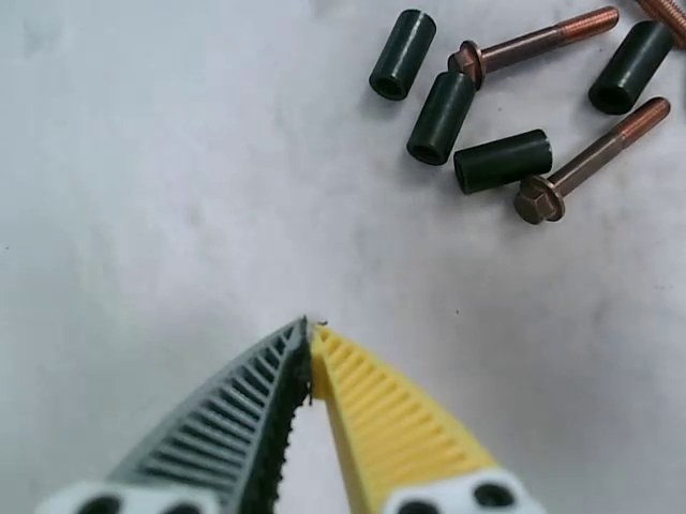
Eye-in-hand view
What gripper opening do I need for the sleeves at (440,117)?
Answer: The estimated width of the sleeves at (440,117) is 1.6 centimetres.
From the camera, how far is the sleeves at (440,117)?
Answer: Seen from the camera, the sleeves at (440,117) lies at a depth of 17.9 centimetres.
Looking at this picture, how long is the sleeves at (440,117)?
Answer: The estimate for the length of the sleeves at (440,117) is 3.5 centimetres.
